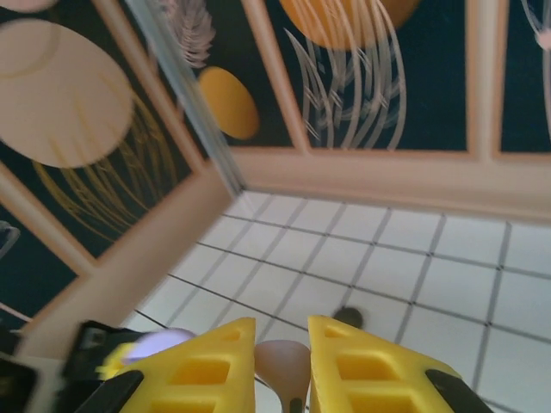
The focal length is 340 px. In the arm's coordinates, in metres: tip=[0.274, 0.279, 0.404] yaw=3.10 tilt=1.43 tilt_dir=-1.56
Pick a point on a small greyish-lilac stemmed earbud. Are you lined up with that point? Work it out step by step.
Small greyish-lilac stemmed earbud: at (281, 366)
Where the gripper would land if it went straight down: (283, 336)
Error right in the picture ≈ -0.001 m
Error up in the picture ≈ -0.009 m
Picture right, in the arm's axes = (cos(yaw), sin(yaw)) = (cos(3.10), sin(3.10)) = (-0.999, 0.042)
Picture up, in the arm's axes = (-sin(yaw), cos(yaw)) = (-0.042, -0.999)
Move = error right * picture right + error up * picture up = -0.001 * (-0.999, 0.042) + (-0.009) * (-0.042, -0.999) = (0.001, 0.009) m
Target = tip + move = (0.274, 0.279) + (0.001, 0.009) = (0.275, 0.288) m
Length of the move = sqrt(0.001^2 + 0.009^2) = 0.009 m
Lined up (within 0.02 m)? 0.009 < 0.02, so yes
